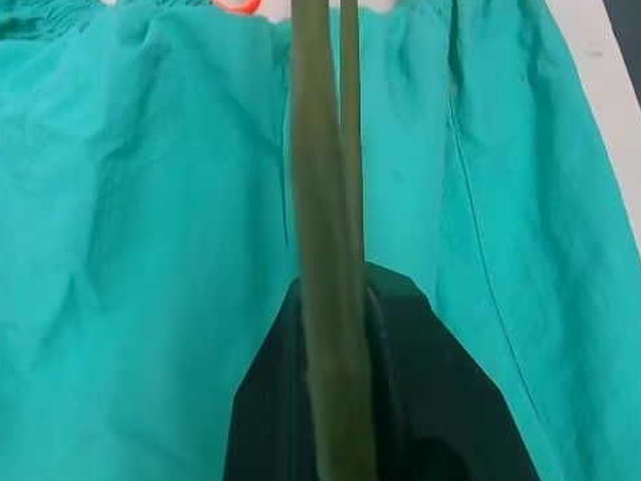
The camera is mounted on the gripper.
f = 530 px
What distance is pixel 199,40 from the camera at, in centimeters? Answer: approximately 18 centimeters
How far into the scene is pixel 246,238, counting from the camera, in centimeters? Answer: approximately 18 centimeters
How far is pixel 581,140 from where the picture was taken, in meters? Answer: approximately 0.17 meters
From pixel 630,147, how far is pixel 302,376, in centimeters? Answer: approximately 18 centimeters
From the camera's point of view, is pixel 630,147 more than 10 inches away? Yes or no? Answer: no
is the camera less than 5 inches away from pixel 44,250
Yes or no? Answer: no
